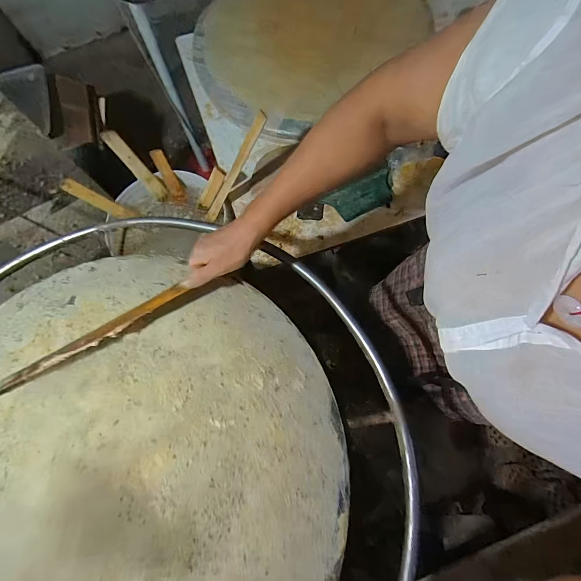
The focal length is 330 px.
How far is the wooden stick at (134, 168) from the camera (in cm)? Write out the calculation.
Endpoints: (103, 130), (166, 198)
Physical span ~ 22.1 cm
Span in pixels = sqrt((166 - 103)**2 + (198 - 130)**2) = 93 px
Distance from the camera = focal length * physical span / span in pixels = 330 * 22.1 / 93 = 78.4 cm
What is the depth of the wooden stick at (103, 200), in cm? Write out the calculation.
Endpoints: (62, 181), (135, 217)
Physical span ~ 18.6 cm
Span in pixels = sqrt((135 - 62)**2 + (217 - 181)**2) = 81 px
Distance from the camera = focal length * physical span / span in pixels = 330 * 18.6 / 81 = 75.8 cm
